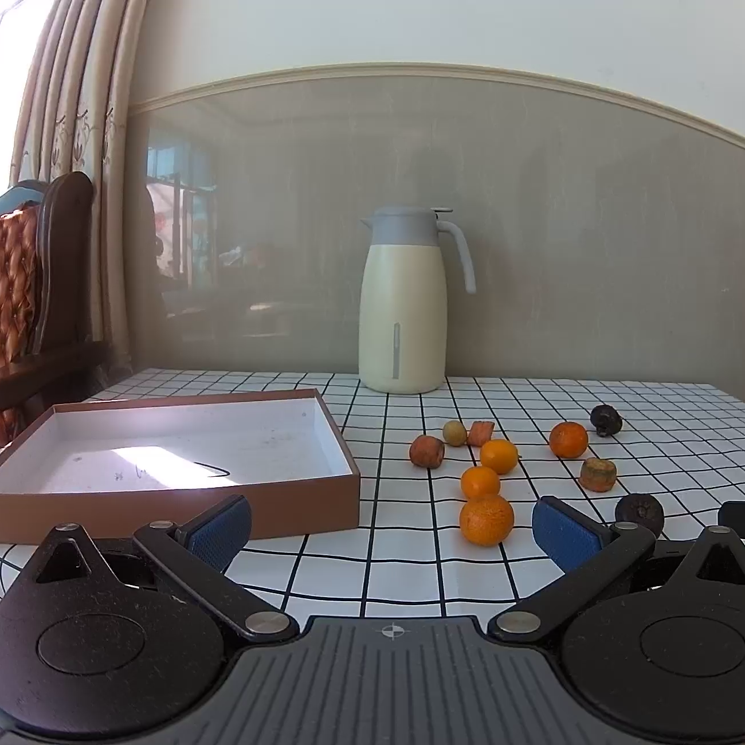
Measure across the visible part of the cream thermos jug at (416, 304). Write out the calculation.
Real span: about 26.7 cm
Endpoints: (414, 393), (420, 207)
Span in the image = sqrt((420 - 414)^2 + (393 - 207)^2) = 186 px
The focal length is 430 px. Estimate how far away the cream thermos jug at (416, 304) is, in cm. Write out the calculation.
Distance from the camera = focal length * real span / span in the image = 430 * 26.7 / 186 = 61.7 cm
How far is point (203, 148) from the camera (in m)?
0.647
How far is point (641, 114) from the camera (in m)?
0.592
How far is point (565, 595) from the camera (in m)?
0.067
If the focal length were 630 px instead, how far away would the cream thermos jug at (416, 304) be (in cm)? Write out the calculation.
Distance from the camera = focal length * real span / span in the image = 630 * 26.7 / 186 = 90.4 cm
